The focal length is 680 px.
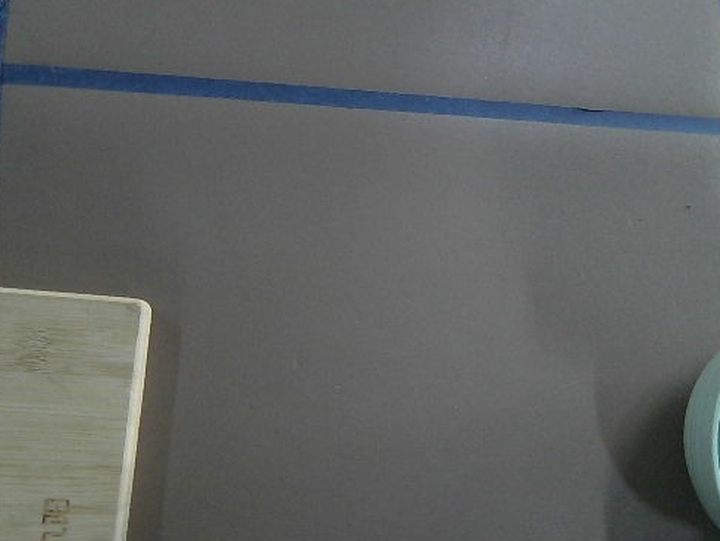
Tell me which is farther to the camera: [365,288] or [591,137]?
[591,137]

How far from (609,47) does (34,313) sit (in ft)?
1.078

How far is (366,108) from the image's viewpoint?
0.355 meters

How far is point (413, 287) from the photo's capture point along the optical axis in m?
0.347

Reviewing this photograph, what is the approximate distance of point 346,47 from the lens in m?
0.357

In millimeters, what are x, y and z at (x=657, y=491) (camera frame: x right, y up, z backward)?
(159, -118, -356)

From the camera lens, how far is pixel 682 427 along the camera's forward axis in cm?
36.3

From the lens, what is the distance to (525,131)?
14.53 inches

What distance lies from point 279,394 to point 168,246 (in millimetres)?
88

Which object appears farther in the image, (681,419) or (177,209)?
(681,419)

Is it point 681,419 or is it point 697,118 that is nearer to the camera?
point 681,419

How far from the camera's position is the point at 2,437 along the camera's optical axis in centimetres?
29.1

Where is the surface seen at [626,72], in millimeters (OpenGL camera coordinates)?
(154, 114, -385)

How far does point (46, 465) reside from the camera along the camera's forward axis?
0.293 m

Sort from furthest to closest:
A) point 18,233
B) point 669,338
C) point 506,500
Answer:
point 669,338 → point 506,500 → point 18,233

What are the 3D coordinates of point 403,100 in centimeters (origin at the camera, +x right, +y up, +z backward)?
(2.3, 8.9, -35.9)

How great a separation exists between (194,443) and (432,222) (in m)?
0.158

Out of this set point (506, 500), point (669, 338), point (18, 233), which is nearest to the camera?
point (18, 233)

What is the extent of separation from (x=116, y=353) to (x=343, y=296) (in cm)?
10.6

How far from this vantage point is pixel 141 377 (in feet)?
1.014

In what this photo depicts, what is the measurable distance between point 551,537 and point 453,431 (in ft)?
0.245

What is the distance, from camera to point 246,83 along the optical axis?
1.131 ft

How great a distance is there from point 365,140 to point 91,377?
171 millimetres
